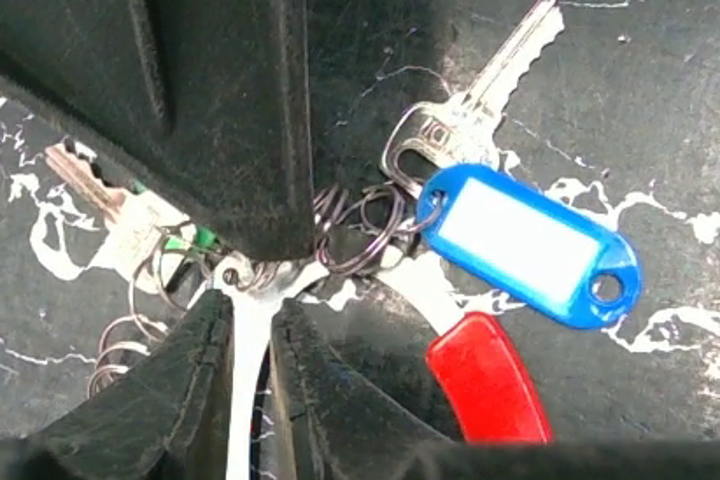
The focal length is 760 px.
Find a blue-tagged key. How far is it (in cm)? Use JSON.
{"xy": [505, 232], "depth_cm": 16.2}
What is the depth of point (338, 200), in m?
0.18
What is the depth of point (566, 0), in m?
0.17
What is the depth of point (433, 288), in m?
0.17
